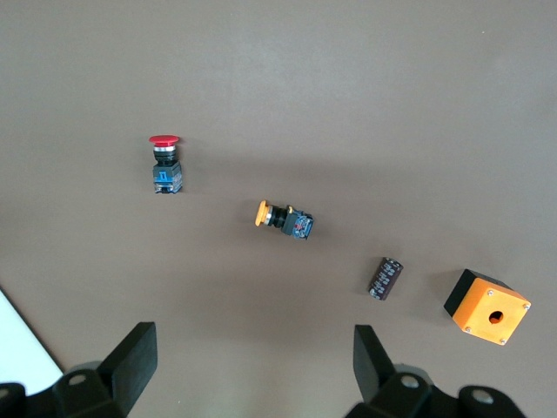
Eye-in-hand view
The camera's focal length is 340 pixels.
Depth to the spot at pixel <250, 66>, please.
Maybe 45.4 centimeters.

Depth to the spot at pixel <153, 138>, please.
Maybe 45.5 centimeters.

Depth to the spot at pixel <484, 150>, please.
Maybe 48.0 centimeters.

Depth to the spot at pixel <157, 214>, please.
Maybe 51.4 centimeters.

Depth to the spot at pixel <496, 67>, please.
Maybe 44.9 centimeters.

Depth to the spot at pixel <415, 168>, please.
Maybe 48.9 centimeters.

